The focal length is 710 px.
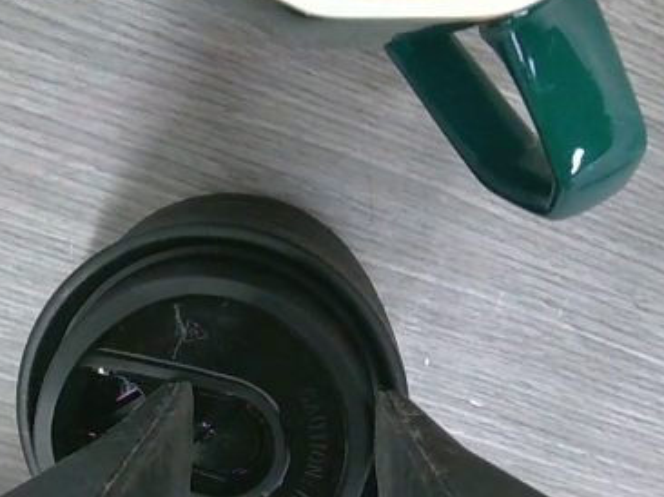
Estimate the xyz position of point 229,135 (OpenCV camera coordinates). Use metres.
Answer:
(-0.028, -0.031, 0.199)

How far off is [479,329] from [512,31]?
0.419 ft

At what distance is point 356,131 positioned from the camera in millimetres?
204

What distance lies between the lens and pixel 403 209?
0.687ft

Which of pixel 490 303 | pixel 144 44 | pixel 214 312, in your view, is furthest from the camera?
pixel 490 303

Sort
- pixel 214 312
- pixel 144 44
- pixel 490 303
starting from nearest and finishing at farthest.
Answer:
1. pixel 214 312
2. pixel 144 44
3. pixel 490 303

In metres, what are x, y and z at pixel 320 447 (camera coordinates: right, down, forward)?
(-0.002, 0.040, 0.141)

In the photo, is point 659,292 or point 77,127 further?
point 659,292

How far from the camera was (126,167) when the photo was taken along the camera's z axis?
197 millimetres

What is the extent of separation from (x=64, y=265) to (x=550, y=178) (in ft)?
0.450

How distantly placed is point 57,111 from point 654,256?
0.179 metres

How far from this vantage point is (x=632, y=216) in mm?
219

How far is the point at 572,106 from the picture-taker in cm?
10.9

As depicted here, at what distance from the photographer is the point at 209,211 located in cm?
17.0

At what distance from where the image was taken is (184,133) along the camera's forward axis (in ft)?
0.648

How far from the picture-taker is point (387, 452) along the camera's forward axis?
0.122 metres

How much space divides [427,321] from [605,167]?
10.9 cm

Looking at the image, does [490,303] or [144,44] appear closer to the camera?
[144,44]

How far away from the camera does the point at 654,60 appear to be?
0.211 meters

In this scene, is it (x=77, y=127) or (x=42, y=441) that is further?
(x=77, y=127)

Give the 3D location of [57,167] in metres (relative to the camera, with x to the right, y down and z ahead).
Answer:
(-0.076, -0.022, 0.194)

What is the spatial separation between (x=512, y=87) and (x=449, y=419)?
101 millimetres

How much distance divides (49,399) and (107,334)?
0.061 ft
